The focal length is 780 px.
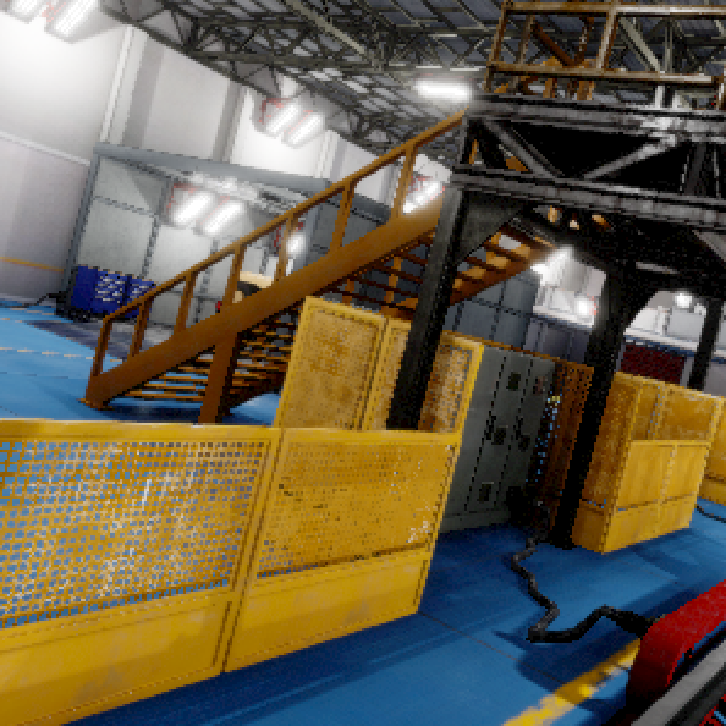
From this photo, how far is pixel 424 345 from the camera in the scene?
6281 millimetres

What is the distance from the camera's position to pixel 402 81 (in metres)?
20.3

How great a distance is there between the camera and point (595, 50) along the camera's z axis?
56.1ft

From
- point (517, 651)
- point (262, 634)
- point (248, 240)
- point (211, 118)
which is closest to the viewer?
point (262, 634)

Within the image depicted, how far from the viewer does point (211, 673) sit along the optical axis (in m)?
4.82

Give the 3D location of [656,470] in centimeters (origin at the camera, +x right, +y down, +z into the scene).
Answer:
(419, 154, 1051)

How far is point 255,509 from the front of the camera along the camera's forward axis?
4.76 metres

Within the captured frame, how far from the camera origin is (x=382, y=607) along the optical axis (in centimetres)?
605

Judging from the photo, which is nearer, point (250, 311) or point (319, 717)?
point (319, 717)

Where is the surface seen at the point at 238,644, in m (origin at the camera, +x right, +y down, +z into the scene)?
(-0.70, 1.70, 4.97)

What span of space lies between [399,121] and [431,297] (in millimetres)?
24466

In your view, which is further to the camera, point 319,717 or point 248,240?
point 248,240

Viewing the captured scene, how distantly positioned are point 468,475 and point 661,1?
10.3m

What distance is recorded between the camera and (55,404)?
37.1 ft

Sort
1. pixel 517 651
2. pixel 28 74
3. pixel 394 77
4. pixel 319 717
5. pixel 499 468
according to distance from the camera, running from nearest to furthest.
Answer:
pixel 319 717 < pixel 517 651 < pixel 499 468 < pixel 394 77 < pixel 28 74

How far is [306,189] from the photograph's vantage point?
55.1ft

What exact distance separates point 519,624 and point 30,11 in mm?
20310

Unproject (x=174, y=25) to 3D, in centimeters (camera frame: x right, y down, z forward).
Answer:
(-514, -977, 2424)

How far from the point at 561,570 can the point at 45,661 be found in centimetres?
576

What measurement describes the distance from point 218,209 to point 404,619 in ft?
61.7

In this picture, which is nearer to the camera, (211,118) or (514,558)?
(514,558)

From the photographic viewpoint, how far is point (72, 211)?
23414mm

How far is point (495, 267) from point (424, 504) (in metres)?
4.62
